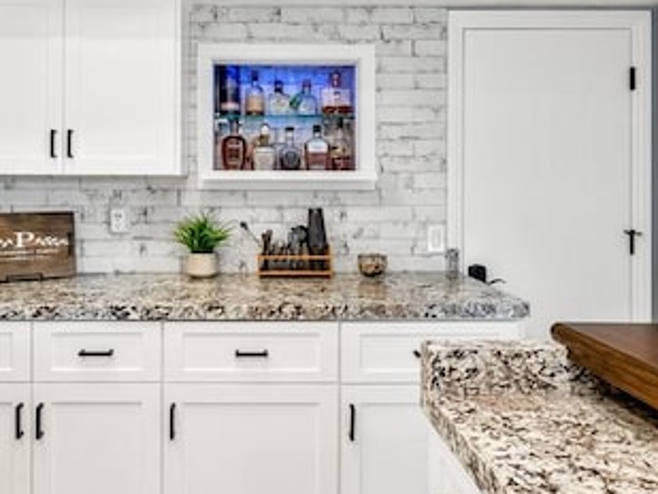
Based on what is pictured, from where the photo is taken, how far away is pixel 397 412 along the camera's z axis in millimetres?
2489

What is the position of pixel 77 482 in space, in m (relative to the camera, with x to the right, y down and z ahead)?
(-0.88, 0.81, 2.36)

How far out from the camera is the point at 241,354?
7.84ft

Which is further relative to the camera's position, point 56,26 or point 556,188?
point 556,188

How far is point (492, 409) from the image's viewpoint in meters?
1.33

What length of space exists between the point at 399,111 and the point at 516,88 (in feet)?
1.77

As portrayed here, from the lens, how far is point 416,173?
3.13m

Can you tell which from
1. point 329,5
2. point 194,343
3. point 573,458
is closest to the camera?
point 573,458

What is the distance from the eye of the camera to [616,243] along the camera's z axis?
324cm

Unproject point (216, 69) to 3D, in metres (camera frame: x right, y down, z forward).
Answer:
(-0.52, -0.82, 2.99)

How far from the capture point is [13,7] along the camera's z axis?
2.49 metres

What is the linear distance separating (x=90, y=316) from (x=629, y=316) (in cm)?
240

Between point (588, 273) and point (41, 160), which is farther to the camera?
point (588, 273)

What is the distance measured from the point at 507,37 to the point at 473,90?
11.4 inches

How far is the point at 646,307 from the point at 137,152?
93.9 inches

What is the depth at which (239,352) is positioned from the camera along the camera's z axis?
2389 millimetres

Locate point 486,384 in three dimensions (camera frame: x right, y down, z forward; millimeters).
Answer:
(308, 269, 1435)

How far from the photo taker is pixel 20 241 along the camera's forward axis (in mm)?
2693

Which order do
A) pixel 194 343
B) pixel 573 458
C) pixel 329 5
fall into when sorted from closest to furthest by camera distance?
pixel 573 458
pixel 194 343
pixel 329 5

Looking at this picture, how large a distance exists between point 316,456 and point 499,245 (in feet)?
4.32

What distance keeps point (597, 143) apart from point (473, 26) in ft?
2.53

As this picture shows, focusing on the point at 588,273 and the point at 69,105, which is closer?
the point at 69,105

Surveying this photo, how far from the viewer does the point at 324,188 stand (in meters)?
3.07
